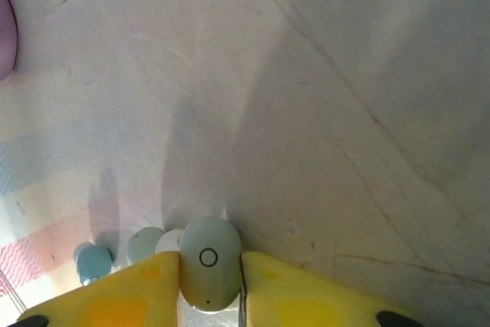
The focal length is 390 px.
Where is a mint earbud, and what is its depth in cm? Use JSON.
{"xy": [210, 271], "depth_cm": 8.7}
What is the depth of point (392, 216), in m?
0.063
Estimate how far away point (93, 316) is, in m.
0.068
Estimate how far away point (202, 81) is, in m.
0.087
